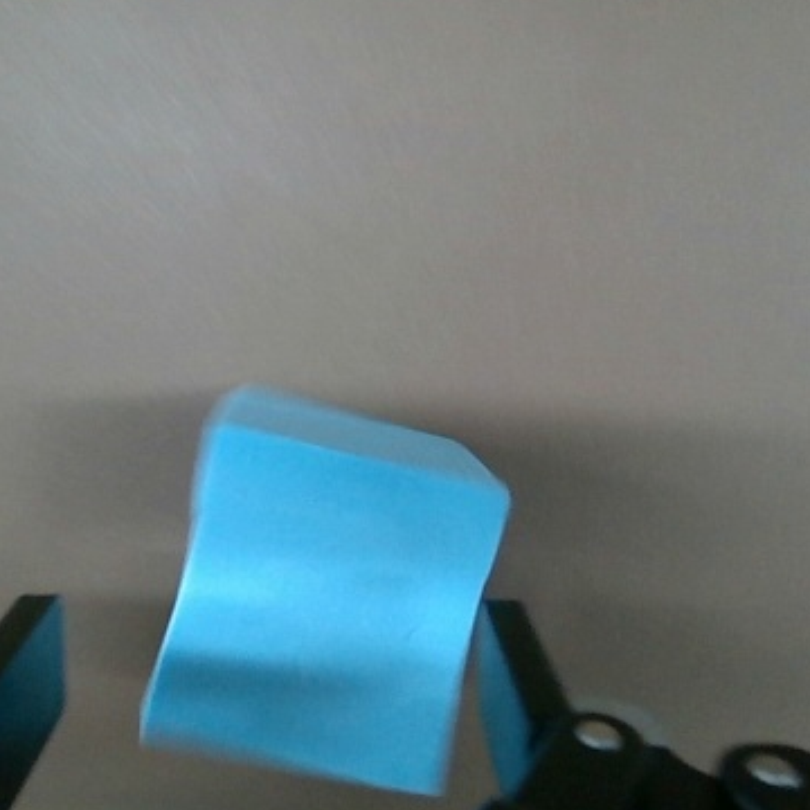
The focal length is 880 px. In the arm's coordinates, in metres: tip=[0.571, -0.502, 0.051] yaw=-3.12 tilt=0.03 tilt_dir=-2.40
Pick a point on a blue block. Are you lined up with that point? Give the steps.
Blue block: at (322, 595)
Spot straight below the gripper: (271, 629)
Error right in the picture ≈ 0.009 m
Error up in the picture ≈ 0.010 m
Picture right, in the arm's axes = (cos(yaw), sin(yaw)) = (cos(-3.12), sin(-3.12)) = (-1.000, -0.022)
Picture up, in the arm's axes = (-sin(yaw), cos(yaw)) = (0.022, -1.000)
Move = error right × picture right + error up × picture up = 0.009 × (-1.000, -0.022) + 0.010 × (0.022, -1.000) = (-0.009, -0.010) m
Goal = tip + move = (0.571, -0.502) + (-0.009, -0.010) = (0.562, -0.512) m
Distance to move = √((-0.009)² + (-0.010)²) = 0.013 m
Lined up (within 0.02 m)? 0.013 < 0.02, so yes
